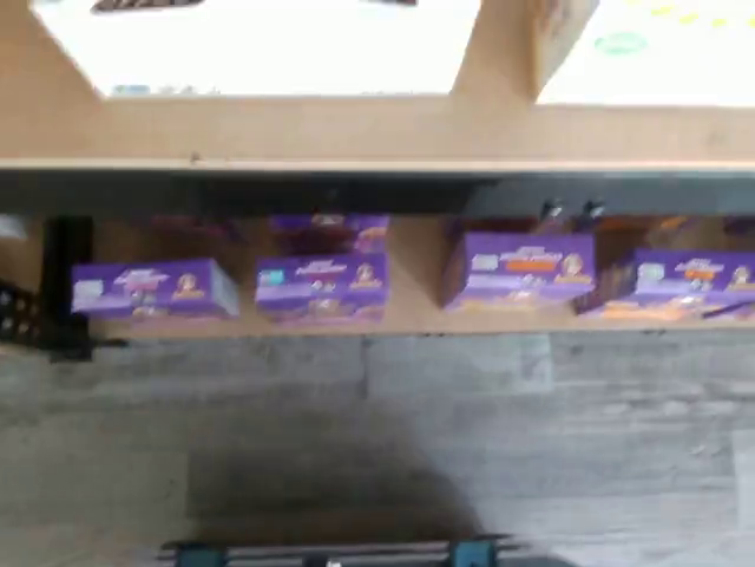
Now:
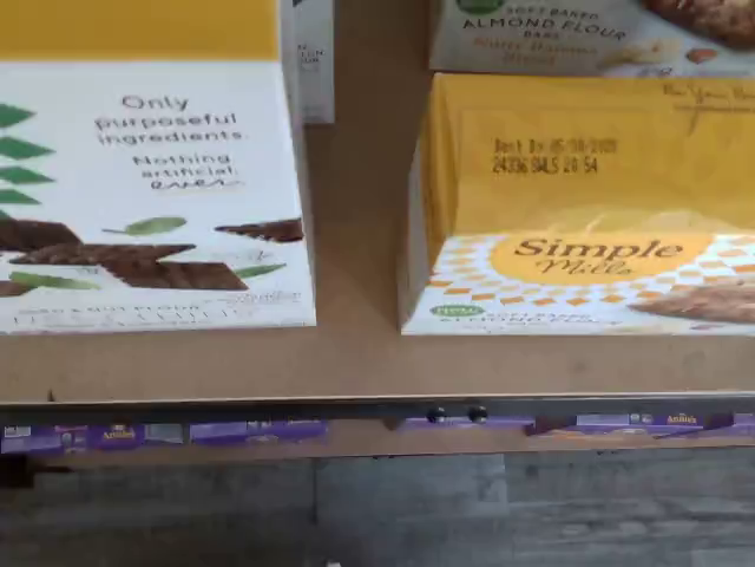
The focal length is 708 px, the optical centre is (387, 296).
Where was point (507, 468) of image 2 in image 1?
[553, 348]
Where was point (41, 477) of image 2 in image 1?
[100, 351]
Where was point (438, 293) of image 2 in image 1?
[613, 5]
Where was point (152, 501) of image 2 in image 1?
[209, 374]
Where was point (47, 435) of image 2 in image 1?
[118, 293]
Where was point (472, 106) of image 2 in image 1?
out of view
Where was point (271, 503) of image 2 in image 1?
[323, 378]
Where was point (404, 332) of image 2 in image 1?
[539, 99]
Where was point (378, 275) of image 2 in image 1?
[508, 47]
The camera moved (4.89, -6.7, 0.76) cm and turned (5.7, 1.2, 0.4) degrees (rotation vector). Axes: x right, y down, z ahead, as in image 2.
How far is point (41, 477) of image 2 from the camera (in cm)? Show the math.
Match in image 1: (100, 351)
Lens distortion: small
Without the rotation = (100, 351) rotated by (-5.7, -1.2, -0.4) degrees = (79, 426)
Shift in y = 426 − 477 = -51 px
Pixels from centre = 426 − 296 = 130 px
Depth = (focal length × move down − pixels from centre × move ahead) ÷ shift = (708 × (-6.7) − 130 × 0.76) ÷ (-51) = (-4743.6 − 98.8) ÷ (-51) = -4842.4 ÷ (-51) = 94.9 cm
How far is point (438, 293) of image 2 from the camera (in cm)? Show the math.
Match in image 1: (613, 5)
Lens distortion: small
Without the rotation = (613, 5) rotated by (-5.7, -1.2, -0.4) degrees = (588, 84)
Shift in y = 84 − 293 = -209 px
Pixels from centre = 84 − 296 = -212 px
Depth = (focal length × move down − pixels from centre × move ahead) ÷ shift = (708 × (-6.7) − (-212) × 0.76) ÷ (-209) = (-4743.6 − (-161.12)) ÷ (-209) = -4582.48 ÷ (-209) = 21.9 cm
